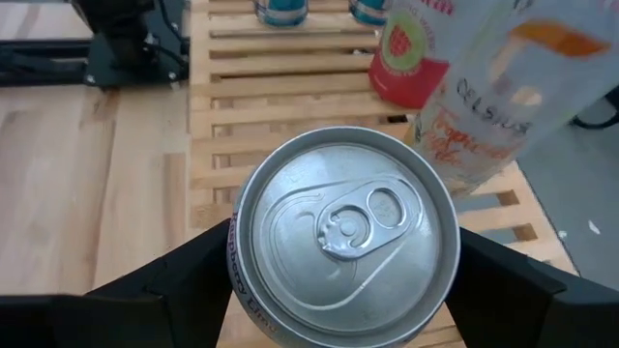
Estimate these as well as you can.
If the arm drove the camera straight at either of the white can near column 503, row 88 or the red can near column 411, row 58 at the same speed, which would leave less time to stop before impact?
the white can

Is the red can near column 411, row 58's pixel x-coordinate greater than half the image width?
yes

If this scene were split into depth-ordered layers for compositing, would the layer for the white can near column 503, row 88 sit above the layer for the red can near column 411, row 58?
yes

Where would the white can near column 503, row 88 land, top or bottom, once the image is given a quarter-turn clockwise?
bottom

